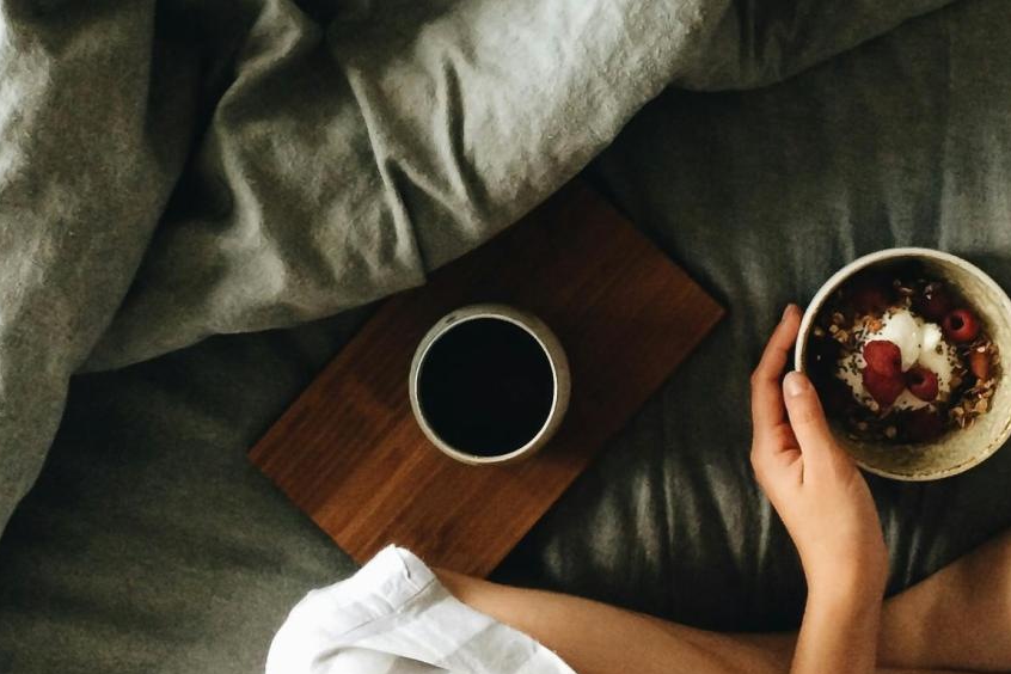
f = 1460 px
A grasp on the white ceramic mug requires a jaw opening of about 86 mm.
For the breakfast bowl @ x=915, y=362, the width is 133 mm.
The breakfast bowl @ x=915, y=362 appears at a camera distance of 794 mm.
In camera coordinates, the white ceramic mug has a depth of 777 mm.
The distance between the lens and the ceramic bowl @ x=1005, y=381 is 795 mm.
